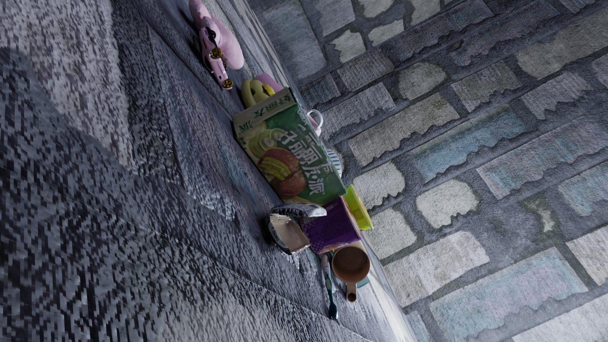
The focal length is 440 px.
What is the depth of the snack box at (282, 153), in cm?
77.7
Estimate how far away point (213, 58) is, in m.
0.730
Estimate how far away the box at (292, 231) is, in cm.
64.7
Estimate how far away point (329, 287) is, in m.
0.793
